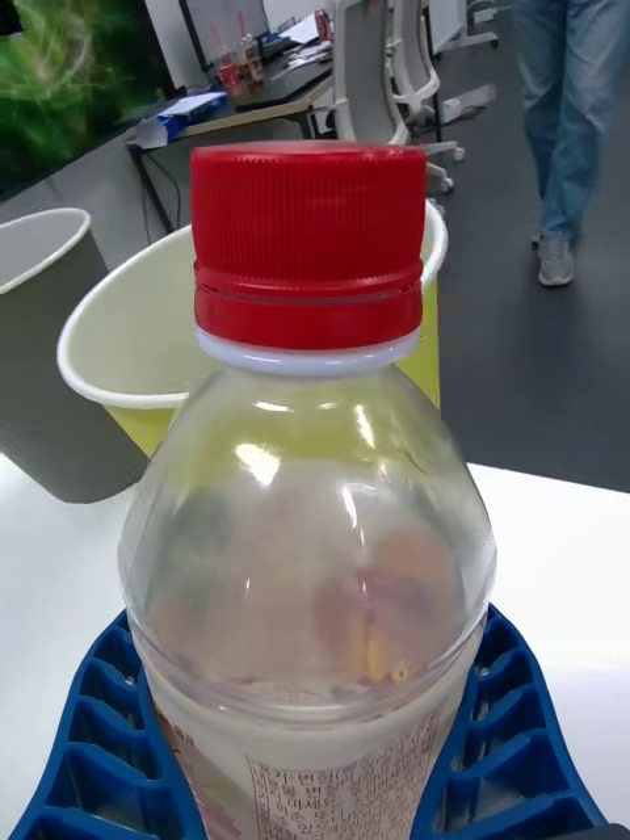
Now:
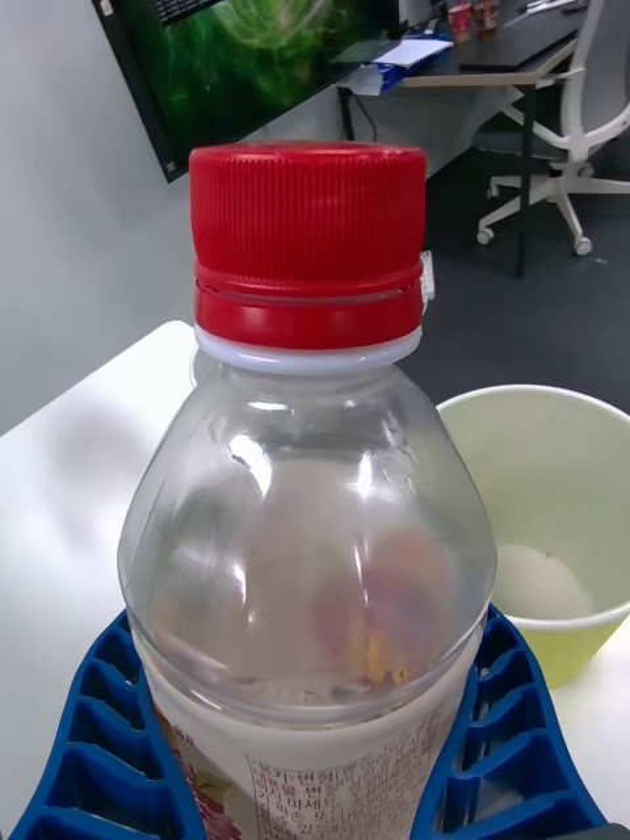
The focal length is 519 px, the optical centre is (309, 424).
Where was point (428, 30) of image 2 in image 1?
[204, 90]
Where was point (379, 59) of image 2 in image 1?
[160, 114]
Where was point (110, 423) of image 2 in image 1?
out of view
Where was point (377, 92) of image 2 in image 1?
[164, 143]
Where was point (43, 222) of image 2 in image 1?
out of view
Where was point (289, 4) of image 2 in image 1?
[46, 59]
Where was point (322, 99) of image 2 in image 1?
[114, 159]
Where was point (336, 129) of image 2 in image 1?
[137, 188]
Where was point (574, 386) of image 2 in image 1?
hidden
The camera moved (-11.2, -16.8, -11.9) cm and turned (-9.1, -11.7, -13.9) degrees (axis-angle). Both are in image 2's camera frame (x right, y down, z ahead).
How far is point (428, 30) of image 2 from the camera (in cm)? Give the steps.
Same point in image 1: (204, 90)
Lens distortion: too large to triangulate
Depth ≈ 194.9 cm
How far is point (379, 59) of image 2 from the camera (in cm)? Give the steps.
Same point in image 1: (160, 114)
Lens distortion: too large to triangulate
Depth ≈ 183.6 cm
